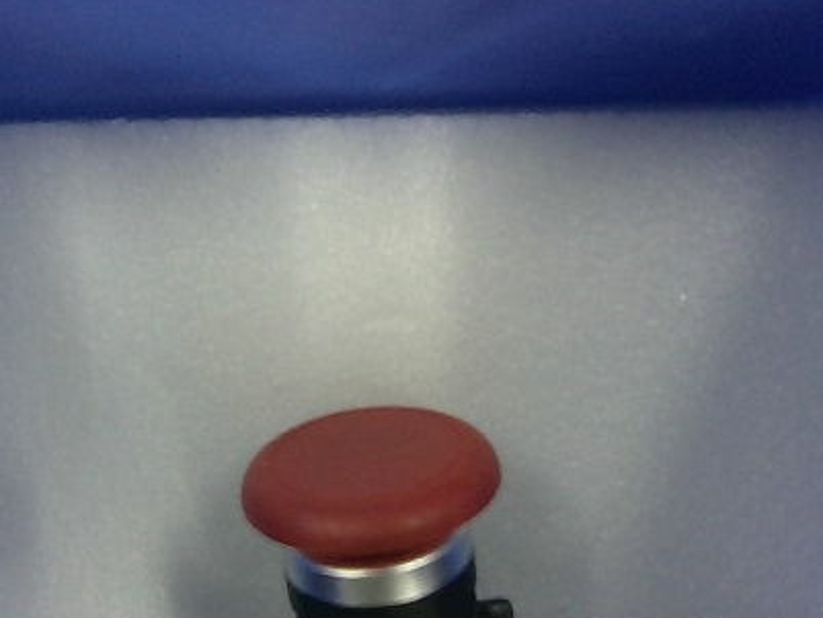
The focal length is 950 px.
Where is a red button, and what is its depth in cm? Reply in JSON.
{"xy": [370, 487], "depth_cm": 13.8}
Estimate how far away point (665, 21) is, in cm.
12.9
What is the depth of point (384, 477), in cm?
14.0
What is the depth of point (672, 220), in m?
0.155
